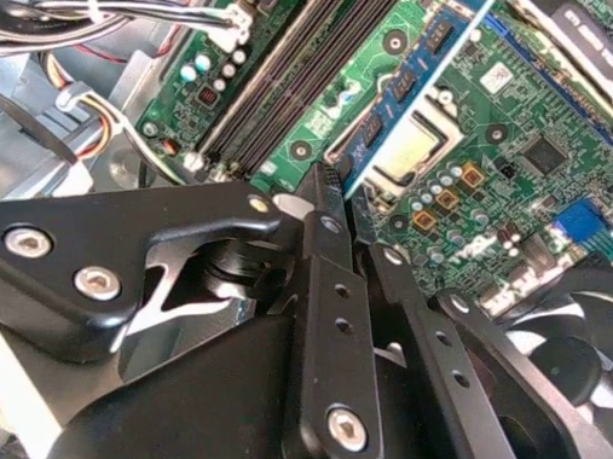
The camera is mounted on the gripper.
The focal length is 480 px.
nearest to cam (the point at (12, 417)|the black fan near (599, 353))	The point at (12, 417).
nearest to cam (the point at (304, 300)|the point at (372, 34))	The point at (304, 300).
nearest to cam (the point at (416, 227)|the point at (183, 80))	The point at (183, 80).
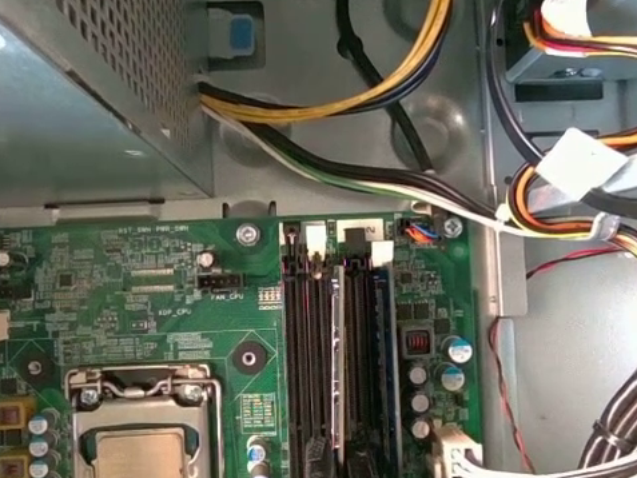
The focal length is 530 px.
nearest to cam (the grey power supply near (55, 72)|the blue memory stick near (386, 355))	The grey power supply.
nearest to cam (the point at (347, 378)|the point at (6, 119))	The point at (6, 119).
